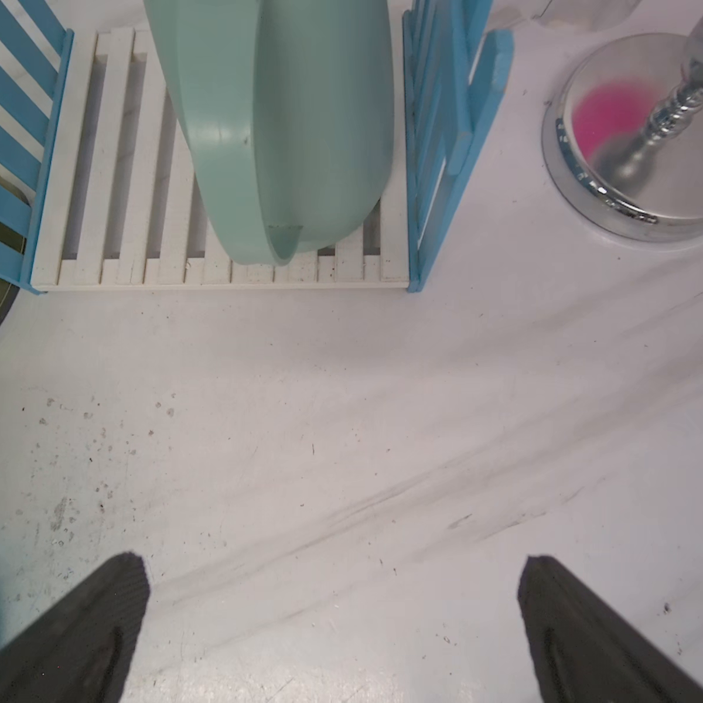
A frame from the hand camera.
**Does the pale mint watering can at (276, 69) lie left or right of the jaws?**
Confirmed: left.

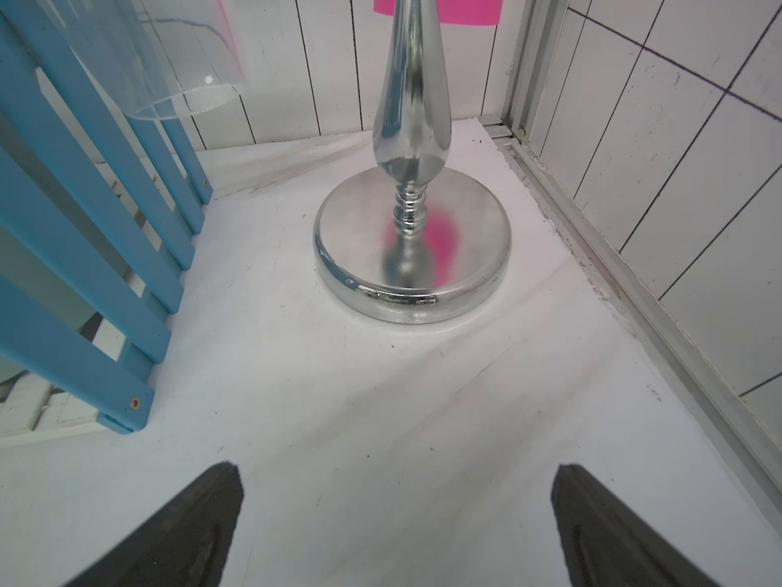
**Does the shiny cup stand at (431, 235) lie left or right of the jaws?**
Confirmed: right.

